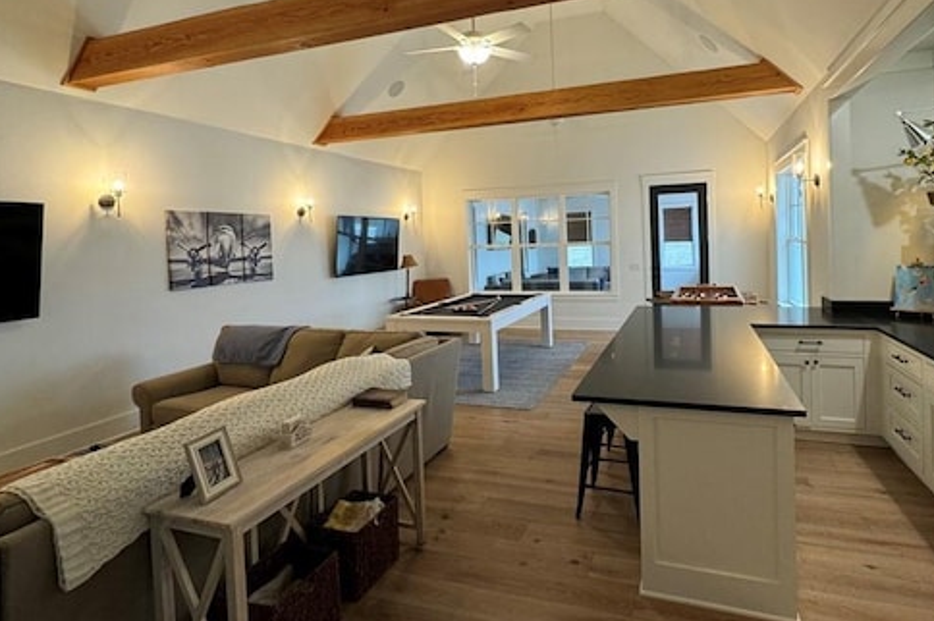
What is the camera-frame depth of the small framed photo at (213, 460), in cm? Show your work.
Edges: (199, 437), (218, 497)
Actual size across the view ≈ 20.1 cm
Size in pixels = √((218 − 199)² + (497 − 437)²) = 63 px
Focal length ≈ 500 px
Depth = focal length × actual size / size in pixels = 500 × 20.1 / 63 = 159.5 cm
